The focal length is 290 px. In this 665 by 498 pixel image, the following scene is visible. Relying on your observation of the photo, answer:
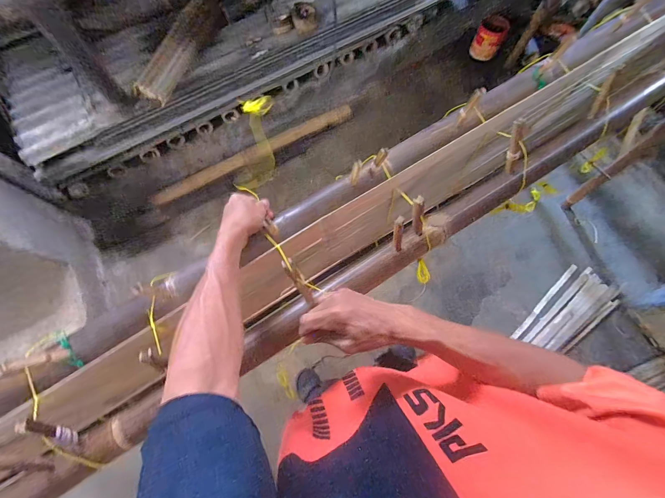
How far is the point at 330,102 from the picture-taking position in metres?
1.405

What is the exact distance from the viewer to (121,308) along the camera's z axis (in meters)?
0.433

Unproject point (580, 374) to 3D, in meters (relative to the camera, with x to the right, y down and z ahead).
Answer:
(0.247, 0.125, 0.288)

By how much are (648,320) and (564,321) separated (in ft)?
1.188

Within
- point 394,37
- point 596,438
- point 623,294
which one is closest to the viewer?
point 596,438

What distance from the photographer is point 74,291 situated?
3.710 feet

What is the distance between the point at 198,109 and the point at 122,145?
1.084 ft

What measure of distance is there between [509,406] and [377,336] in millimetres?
136

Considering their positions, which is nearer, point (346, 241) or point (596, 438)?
point (596, 438)

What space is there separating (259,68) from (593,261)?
1650mm

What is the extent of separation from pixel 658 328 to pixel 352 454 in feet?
5.097

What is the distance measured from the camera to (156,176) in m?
1.320

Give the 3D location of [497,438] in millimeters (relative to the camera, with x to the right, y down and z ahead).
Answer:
(134, 154, 235)

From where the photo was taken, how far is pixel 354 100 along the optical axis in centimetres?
140.2

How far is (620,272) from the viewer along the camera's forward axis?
1195 millimetres

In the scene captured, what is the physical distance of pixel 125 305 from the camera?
43.5 cm

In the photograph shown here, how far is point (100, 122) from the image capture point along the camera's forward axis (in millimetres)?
1062

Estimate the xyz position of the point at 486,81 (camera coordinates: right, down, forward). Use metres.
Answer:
(0.852, -0.934, 1.612)

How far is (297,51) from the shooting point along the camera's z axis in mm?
1170

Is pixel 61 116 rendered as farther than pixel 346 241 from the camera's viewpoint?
Yes

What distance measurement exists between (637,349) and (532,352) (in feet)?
3.949

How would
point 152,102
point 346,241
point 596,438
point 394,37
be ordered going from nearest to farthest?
point 596,438
point 346,241
point 152,102
point 394,37
